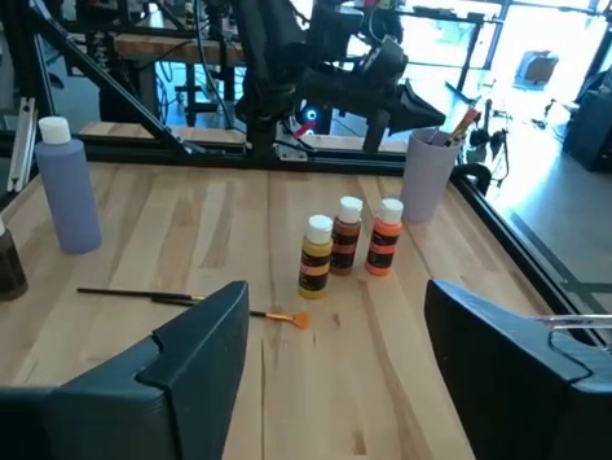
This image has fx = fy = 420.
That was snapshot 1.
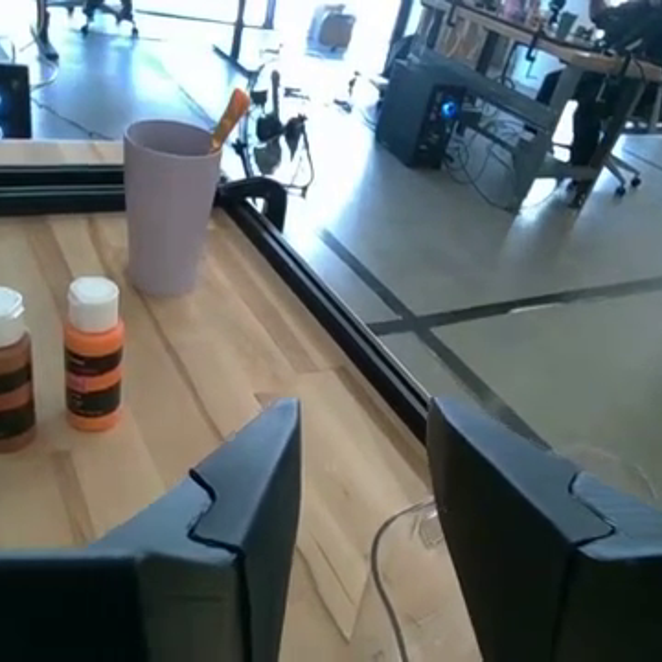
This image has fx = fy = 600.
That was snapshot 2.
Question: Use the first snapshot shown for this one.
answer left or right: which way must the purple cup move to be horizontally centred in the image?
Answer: Left

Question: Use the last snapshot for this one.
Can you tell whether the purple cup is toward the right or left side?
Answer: Left

